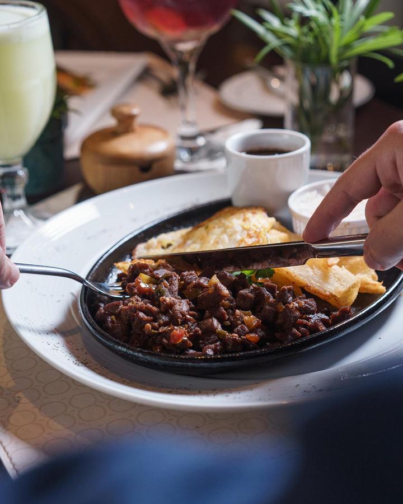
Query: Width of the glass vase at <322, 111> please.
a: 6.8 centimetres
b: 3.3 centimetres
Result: a
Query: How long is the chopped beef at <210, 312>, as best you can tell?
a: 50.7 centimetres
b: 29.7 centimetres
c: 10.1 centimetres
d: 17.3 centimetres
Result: d
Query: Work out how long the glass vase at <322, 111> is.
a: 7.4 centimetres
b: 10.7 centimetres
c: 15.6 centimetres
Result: b
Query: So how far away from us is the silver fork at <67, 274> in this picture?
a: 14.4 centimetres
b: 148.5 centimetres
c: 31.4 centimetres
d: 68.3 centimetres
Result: d
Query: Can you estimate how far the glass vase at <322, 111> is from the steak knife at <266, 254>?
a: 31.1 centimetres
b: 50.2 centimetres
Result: a
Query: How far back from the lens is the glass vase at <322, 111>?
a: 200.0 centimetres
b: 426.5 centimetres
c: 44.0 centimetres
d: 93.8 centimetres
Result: d
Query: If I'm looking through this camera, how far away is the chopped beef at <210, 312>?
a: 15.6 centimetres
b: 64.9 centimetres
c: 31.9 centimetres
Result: b
